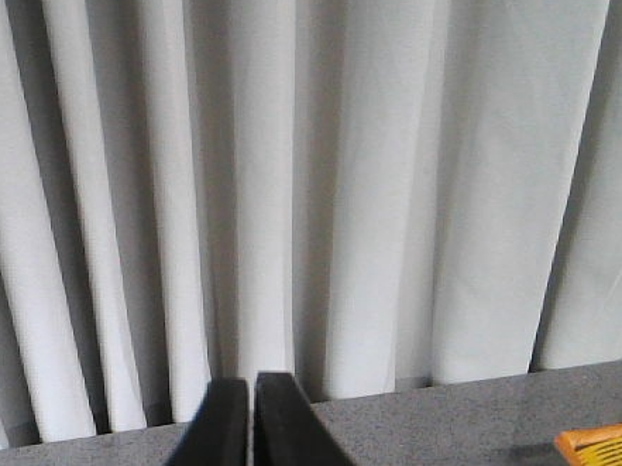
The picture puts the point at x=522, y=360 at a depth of 85.1 centimetres.
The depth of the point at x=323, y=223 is 72.9 centimetres.
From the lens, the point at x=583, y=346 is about 87.6 centimetres away.
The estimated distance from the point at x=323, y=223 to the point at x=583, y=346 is 38.2 centimetres.
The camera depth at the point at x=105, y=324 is 70.2 centimetres.
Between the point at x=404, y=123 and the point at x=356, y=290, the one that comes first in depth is the point at x=404, y=123.
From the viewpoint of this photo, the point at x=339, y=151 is 67.7 centimetres away.
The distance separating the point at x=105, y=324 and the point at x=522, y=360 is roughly 49.3 centimetres.
